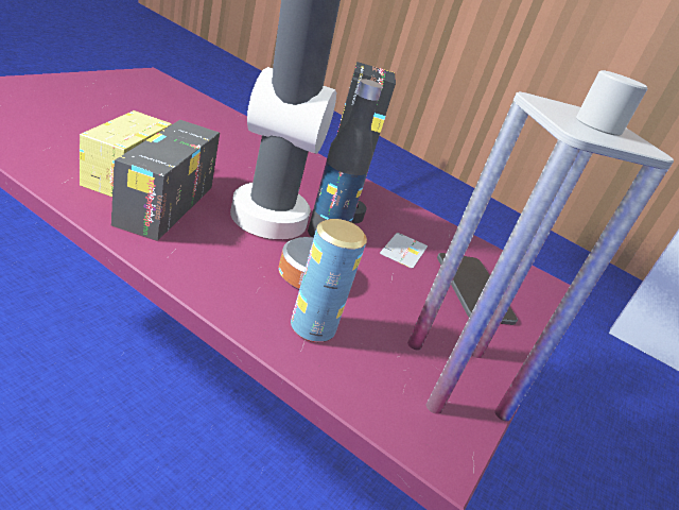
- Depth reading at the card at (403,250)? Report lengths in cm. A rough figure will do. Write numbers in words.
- Eighty-three centimetres
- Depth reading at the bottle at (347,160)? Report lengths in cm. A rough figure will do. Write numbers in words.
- Seventy-two centimetres
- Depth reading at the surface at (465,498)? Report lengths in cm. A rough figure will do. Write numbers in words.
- Forty-eight centimetres
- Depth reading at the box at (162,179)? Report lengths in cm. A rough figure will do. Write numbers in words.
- Sixty-four centimetres
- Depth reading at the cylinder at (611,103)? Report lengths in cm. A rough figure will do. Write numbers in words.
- Forty-three centimetres
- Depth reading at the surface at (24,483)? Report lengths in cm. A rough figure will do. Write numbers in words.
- One hundred thirteen centimetres
